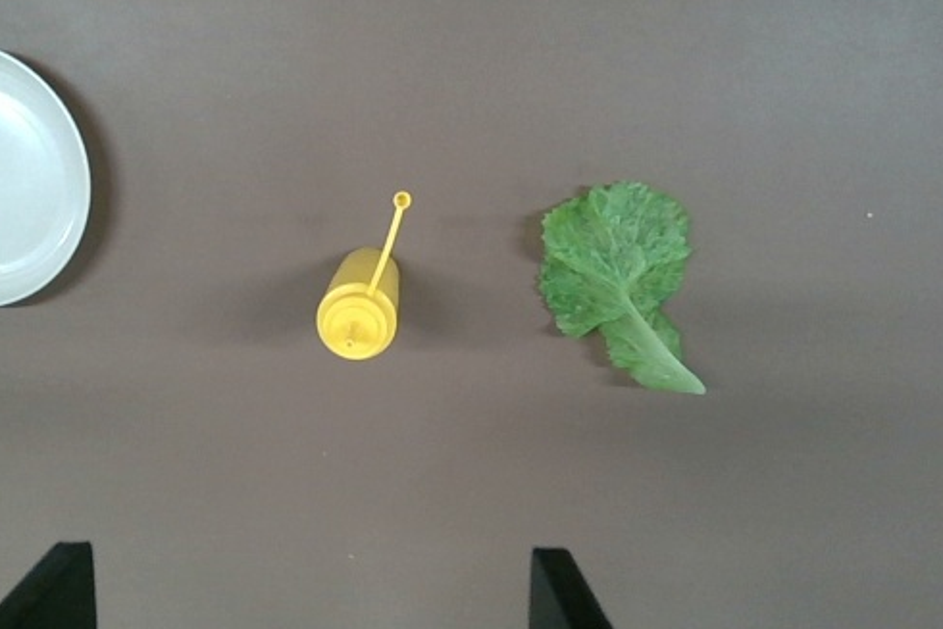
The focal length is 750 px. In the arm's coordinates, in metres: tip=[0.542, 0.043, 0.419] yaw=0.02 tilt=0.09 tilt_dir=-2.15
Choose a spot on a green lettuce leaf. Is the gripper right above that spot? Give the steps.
Green lettuce leaf: pixel (616, 274)
Spot straight below the gripper: (369, 307)
Gap right in the picture: about 0.176 m
Gap up in the picture: about -0.003 m
Picture right, in the arm's axes = (cos(yaw), sin(yaw)) = (cos(0.02), sin(0.02)) = (1.000, 0.020)
Picture up, in the arm's axes = (-sin(yaw), cos(yaw)) = (-0.020, 1.000)
Move = gap right * picture right + gap up * picture up = 0.176 * (1.000, 0.020) + (-0.003) * (-0.020, 1.000) = (0.176, 0.001) m
Target = tip + move = (0.542, 0.043) + (0.176, 0.001) = (0.718, 0.044) m
Length of the move = sqrt(0.176^2 + 0.001^2) = 0.176 m
Lined up (within 0.02 m)? 0.176 >= 0.02, so no
